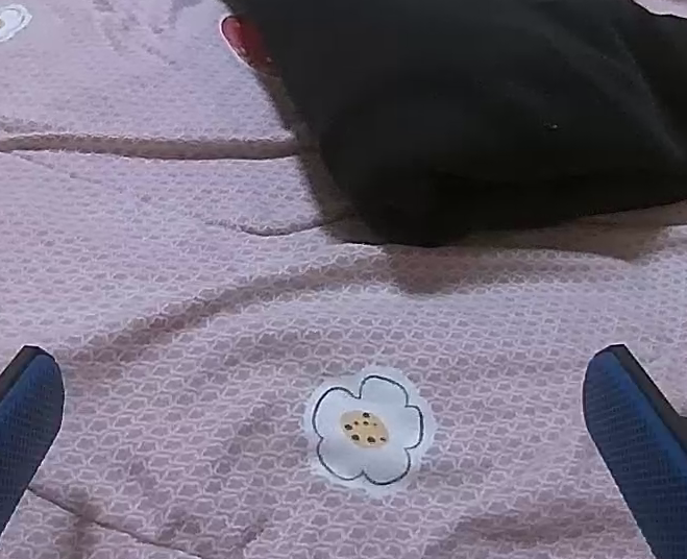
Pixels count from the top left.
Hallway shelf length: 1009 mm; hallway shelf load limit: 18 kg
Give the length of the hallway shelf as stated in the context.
1009 mm
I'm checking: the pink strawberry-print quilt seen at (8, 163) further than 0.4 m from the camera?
No
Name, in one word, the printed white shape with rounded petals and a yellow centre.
Flower
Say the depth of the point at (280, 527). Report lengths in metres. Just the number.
0.137
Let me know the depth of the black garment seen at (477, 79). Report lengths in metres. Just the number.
0.194
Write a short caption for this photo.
Black cloth on a pink floral bedspread
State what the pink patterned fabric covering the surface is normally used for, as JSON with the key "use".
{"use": "covering a bed"}
